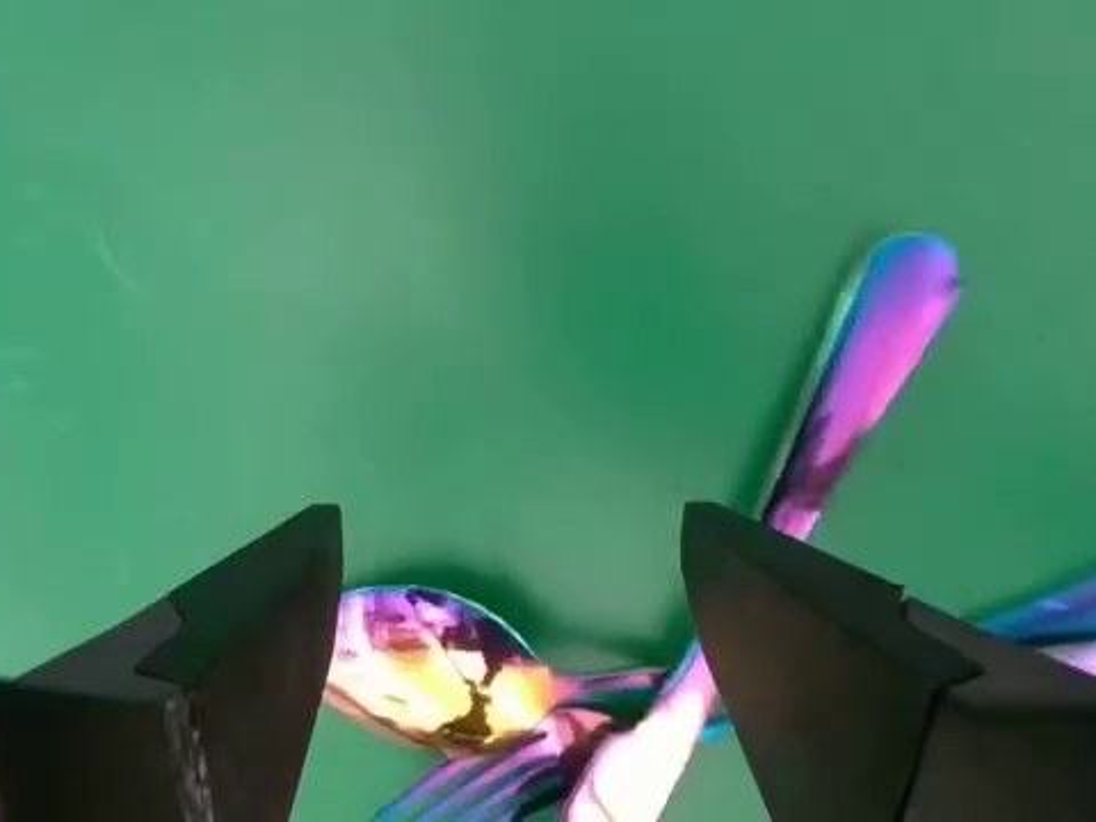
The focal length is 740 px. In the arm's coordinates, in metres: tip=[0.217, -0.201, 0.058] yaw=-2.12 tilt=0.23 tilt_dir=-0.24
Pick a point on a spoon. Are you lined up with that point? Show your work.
Spoon: pixel (430, 663)
Going straight down, the gripper lands at: (517, 459)
Error right in the picture ~ -0.020 m
Error up in the picture ~ -0.049 m
Picture right, in the arm's axes = (cos(yaw), sin(yaw)) = (cos(-2.12), sin(-2.12)) = (-0.522, -0.853)
Picture up, in the arm's axes = (-sin(yaw), cos(yaw)) = (0.853, -0.522)
Move = error right * picture right + error up * picture up = -0.020 * (-0.522, -0.853) + (-0.049) * (0.853, -0.522) = (-0.031, 0.043) m
New position = tip + move = (0.217, -0.201) + (-0.031, 0.043) = (0.186, -0.158) m
Length of the move = sqrt((-0.031)**2 + 0.043**2) = 0.053 m
Lined up (within 0.02 m)? 0.053 >= 0.02, so no
